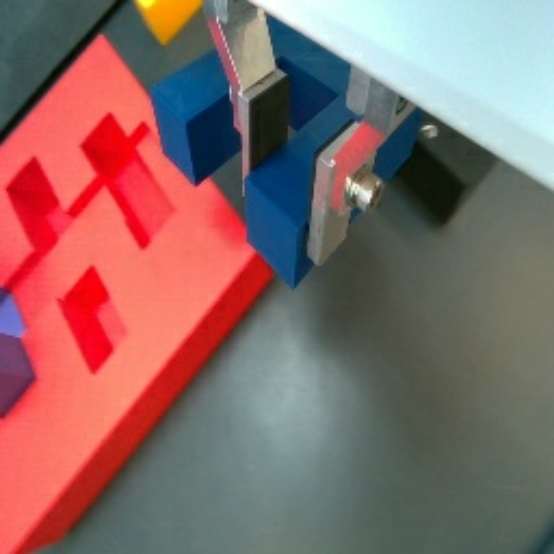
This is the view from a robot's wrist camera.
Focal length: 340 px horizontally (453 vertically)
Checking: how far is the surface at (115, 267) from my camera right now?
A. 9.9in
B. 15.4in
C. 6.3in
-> A
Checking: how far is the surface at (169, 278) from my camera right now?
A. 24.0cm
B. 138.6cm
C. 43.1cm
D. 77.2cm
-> A
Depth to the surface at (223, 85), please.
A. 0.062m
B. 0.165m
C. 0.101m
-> B
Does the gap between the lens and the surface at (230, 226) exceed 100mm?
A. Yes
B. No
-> A
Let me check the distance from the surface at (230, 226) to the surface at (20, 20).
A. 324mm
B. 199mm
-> A
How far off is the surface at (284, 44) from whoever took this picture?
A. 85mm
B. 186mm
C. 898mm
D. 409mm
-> B
